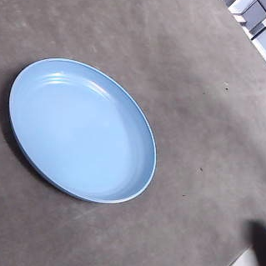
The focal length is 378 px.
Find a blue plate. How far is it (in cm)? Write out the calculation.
Pixel: (83, 128)
Edge pixels: (21, 71), (142, 191)
Apparent size = √((142 − 21)² + (191 − 71)²) = 170 px
Real size ≈ 19.6 cm
Depth = focal length × real size ÷ apparent size = 378 × 19.6 ÷ 170 = 43.6 cm
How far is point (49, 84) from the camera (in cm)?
46.5
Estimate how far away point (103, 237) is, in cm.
40.8
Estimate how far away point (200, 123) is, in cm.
64.2
